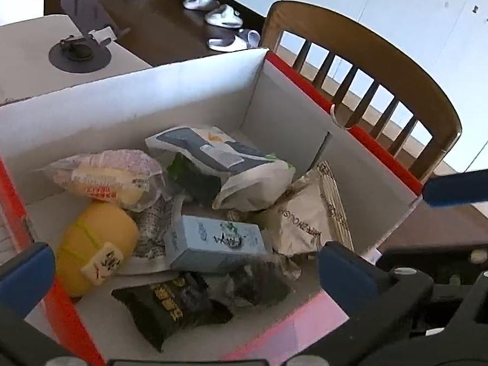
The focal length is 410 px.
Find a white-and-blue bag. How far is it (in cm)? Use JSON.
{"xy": [225, 161], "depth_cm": 30.8}
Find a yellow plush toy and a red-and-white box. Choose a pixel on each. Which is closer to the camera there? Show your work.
Yellow plush toy: at (93, 249), depth: about 26.6 cm
Red-and-white box: at (137, 101), depth: about 33.9 cm
Comparison: 26.6 < 33.9
Closer: yellow plush toy
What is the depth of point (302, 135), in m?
0.387
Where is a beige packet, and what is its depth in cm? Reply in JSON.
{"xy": [307, 216], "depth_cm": 32.6}
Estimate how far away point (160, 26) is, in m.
2.216
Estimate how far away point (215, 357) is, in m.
0.269
